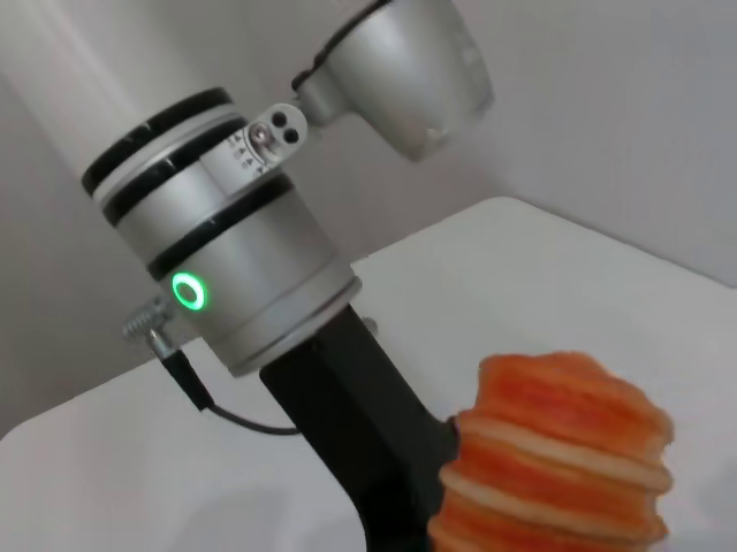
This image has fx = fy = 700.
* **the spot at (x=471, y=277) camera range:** 25.0 in
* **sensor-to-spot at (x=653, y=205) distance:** 22.3 in
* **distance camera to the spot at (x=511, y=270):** 24.8 in
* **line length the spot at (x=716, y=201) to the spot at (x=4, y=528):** 22.7 in
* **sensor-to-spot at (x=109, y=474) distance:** 21.3 in
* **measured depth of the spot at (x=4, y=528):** 20.6 in
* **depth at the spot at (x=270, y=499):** 18.6 in
